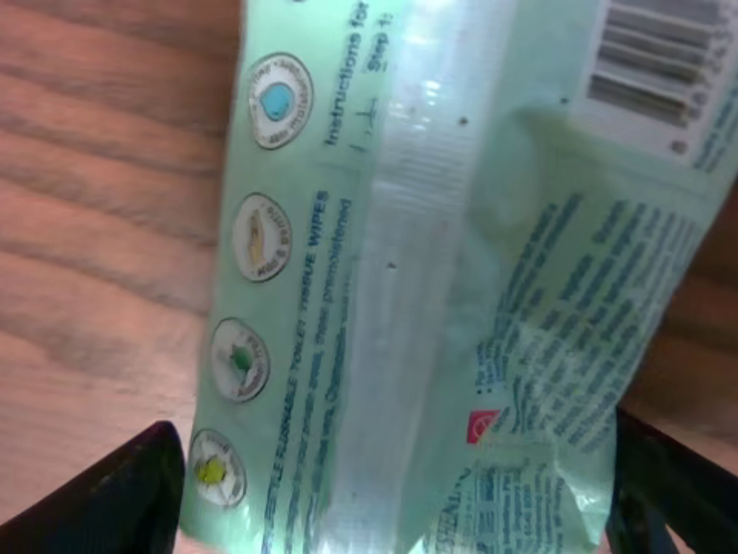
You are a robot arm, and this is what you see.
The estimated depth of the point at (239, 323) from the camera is 7.2 centimeters.
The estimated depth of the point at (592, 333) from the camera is 7.2 centimeters.
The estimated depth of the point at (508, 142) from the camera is 6.1 centimeters.
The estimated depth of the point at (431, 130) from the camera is 6.0 centimeters.
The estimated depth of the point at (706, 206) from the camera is 6.6 centimeters.
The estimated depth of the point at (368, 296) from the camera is 6.4 centimeters.
